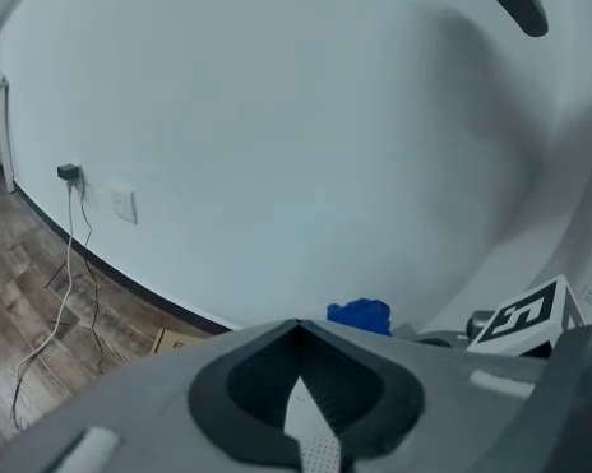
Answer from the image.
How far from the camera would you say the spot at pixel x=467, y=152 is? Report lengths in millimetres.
Approximately 228 mm
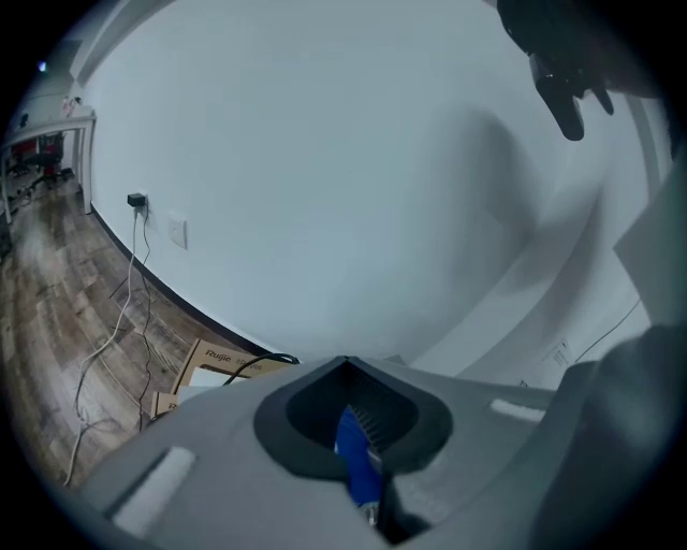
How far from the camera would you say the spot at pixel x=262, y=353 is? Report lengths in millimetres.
Approximately 516 mm
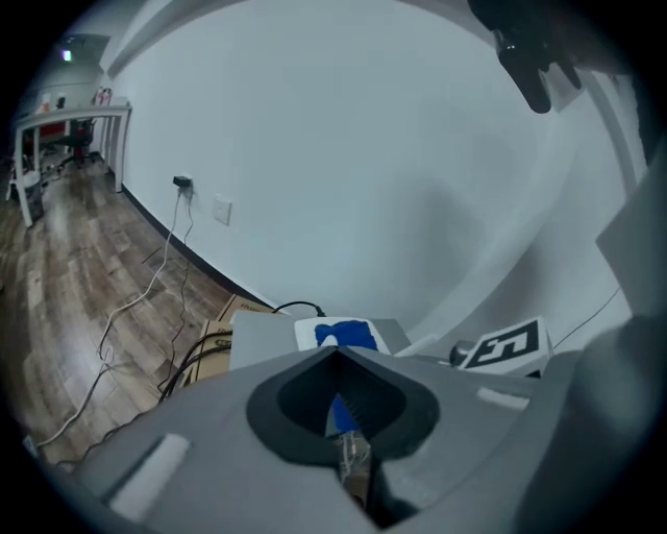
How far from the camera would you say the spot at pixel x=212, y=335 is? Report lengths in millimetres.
Approximately 231 mm
